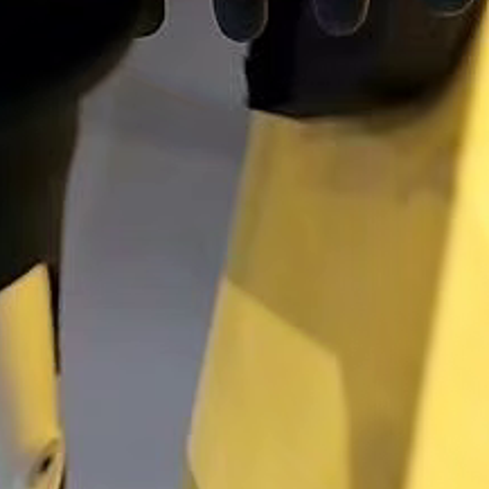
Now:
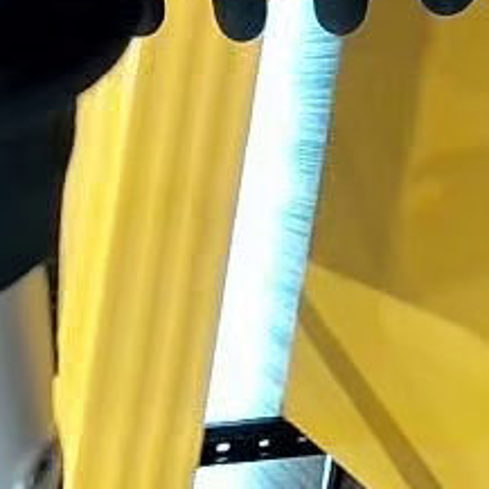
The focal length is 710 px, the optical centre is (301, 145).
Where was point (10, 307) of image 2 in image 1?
on the gripper
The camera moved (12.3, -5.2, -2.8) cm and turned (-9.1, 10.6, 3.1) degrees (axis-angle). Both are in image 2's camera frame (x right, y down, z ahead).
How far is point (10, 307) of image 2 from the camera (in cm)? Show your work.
Same point in image 1: it moves with the camera, so can't triangulate
Depth ≈ 7.8 cm
